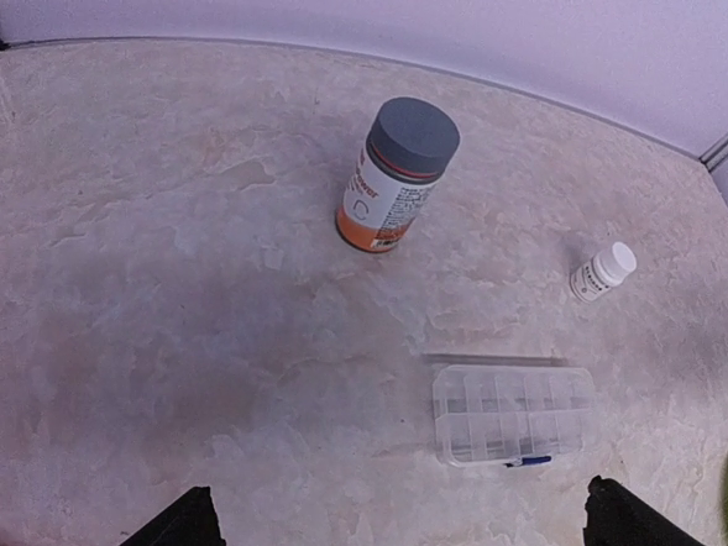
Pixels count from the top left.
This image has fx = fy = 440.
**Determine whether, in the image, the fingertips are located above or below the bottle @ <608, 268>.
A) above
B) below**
B

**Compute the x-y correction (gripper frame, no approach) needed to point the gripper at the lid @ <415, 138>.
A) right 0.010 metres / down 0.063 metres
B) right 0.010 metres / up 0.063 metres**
B

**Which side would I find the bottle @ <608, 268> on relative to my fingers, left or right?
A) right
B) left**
A

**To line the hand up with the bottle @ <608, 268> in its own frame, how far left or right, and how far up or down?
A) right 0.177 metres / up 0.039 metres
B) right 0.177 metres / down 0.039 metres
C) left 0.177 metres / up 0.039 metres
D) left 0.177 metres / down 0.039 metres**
B

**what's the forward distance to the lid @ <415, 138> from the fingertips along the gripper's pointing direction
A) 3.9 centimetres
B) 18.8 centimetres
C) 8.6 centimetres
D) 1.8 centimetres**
B

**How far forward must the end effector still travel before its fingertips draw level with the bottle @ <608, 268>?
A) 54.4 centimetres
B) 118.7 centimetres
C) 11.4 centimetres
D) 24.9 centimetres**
D

